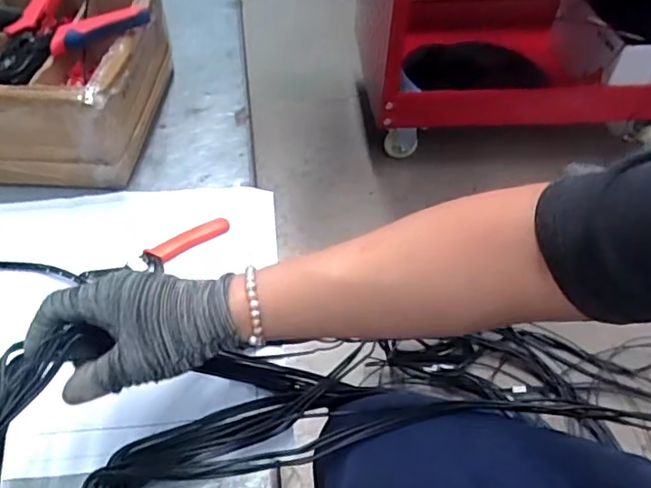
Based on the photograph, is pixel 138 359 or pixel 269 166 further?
pixel 269 166

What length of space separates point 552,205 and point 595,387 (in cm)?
75.3

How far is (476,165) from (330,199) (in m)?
0.374

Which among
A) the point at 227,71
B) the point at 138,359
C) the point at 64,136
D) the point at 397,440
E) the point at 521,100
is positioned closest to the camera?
the point at 138,359

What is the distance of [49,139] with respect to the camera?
22.65 inches

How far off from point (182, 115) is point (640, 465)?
0.601 m

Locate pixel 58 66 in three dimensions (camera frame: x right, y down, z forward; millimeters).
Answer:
(-293, -194, 607)

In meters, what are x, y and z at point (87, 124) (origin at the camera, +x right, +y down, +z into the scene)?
(-0.240, -0.120, 0.561)

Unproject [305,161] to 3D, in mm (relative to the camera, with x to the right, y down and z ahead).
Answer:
(-53, -205, 1423)

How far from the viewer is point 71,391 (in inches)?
14.14

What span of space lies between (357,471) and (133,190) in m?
0.379

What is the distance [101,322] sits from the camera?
361 millimetres

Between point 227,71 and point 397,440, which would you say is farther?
point 227,71

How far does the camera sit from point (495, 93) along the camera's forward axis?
128.2 centimetres

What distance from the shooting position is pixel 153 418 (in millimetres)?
447

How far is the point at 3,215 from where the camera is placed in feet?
1.942

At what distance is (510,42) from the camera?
1625 mm

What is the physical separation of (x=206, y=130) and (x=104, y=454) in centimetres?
41.0

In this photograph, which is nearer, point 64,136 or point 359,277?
point 359,277

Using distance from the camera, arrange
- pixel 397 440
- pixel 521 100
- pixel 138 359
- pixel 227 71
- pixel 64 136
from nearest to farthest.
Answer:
pixel 138 359
pixel 397 440
pixel 64 136
pixel 227 71
pixel 521 100

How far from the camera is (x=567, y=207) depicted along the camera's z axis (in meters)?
0.319

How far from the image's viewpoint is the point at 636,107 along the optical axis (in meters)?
1.310

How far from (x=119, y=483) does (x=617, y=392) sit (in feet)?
2.721
